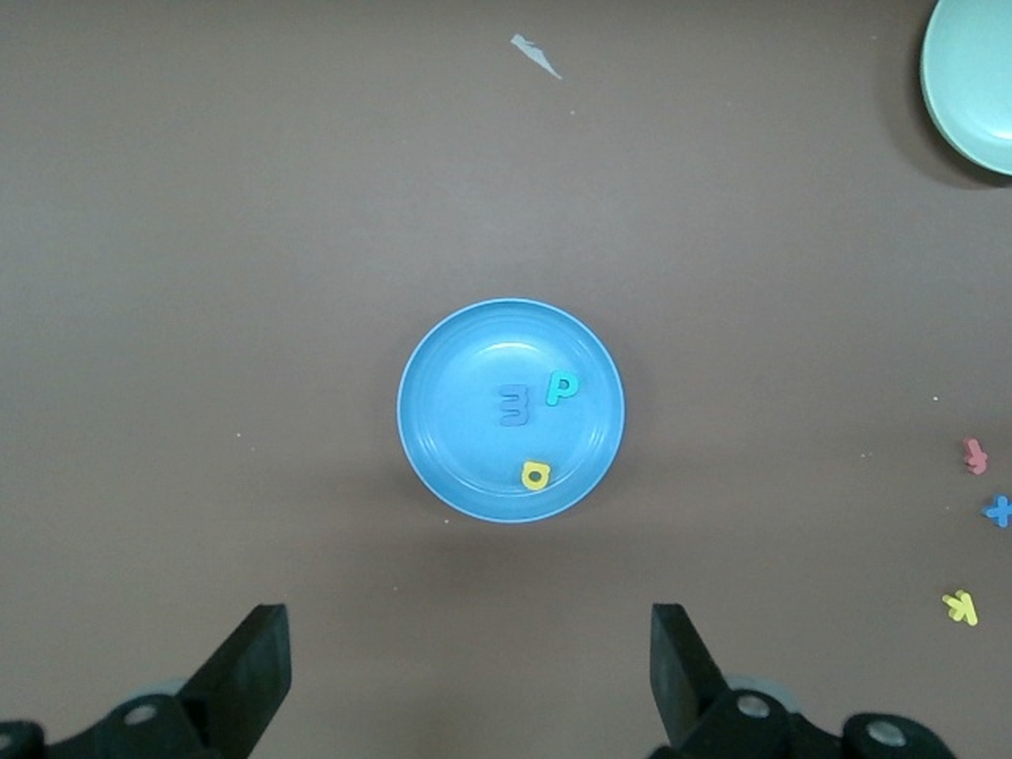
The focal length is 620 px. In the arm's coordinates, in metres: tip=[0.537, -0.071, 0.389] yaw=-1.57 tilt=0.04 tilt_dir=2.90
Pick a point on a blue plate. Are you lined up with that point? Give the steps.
Blue plate: at (511, 404)
Where the gripper would land: (503, 402)
Error right in the picture ≈ 0.007 m
Error up in the picture ≈ -0.001 m
Picture right, in the arm's axes = (cos(yaw), sin(yaw)) = (cos(-1.57), sin(-1.57)) = (0.001, -1.000)
Picture up, in the arm's axes = (-sin(yaw), cos(yaw)) = (1.000, 0.001)
Move = error right × picture right + error up × picture up = 0.007 × (0.001, -1.000) + (-0.001) × (1.000, 0.001) = (-0.001, -0.007) m
Goal = tip + move = (0.537, -0.071) + (-0.001, -0.007) = (0.536, -0.078) m
Length of the move = √((-0.001)² + (-0.007)²) = 0.007 m
Lined up (within 0.02 m)? 0.007 < 0.02, so yes
